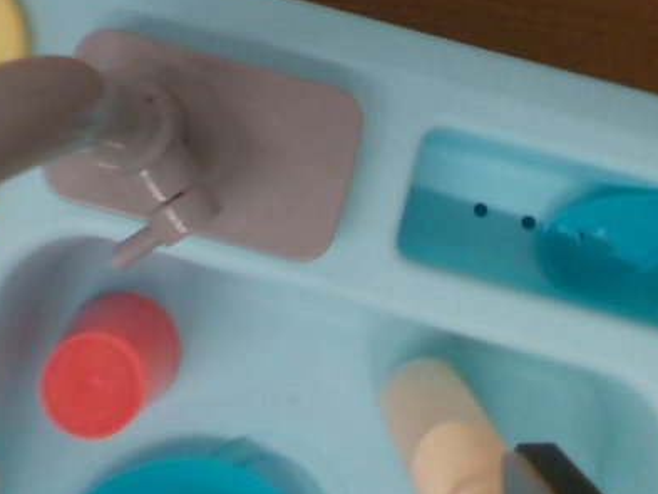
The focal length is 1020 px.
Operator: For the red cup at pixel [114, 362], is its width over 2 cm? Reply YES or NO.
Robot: YES
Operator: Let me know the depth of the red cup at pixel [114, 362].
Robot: 30.1 cm
